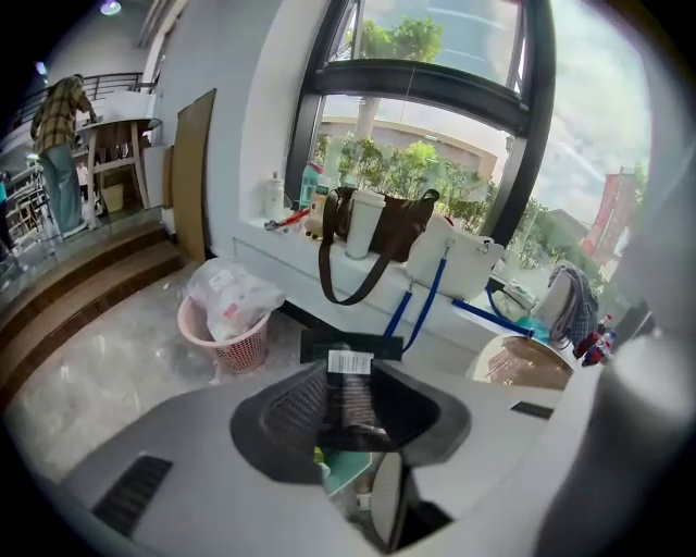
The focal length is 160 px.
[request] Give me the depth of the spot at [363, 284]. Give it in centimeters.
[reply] About 41.9 cm.
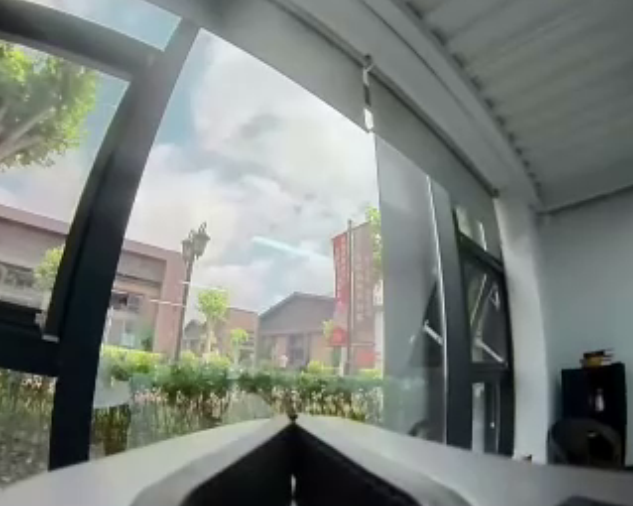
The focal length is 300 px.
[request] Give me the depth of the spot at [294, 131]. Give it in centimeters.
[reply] About 109.5 cm.
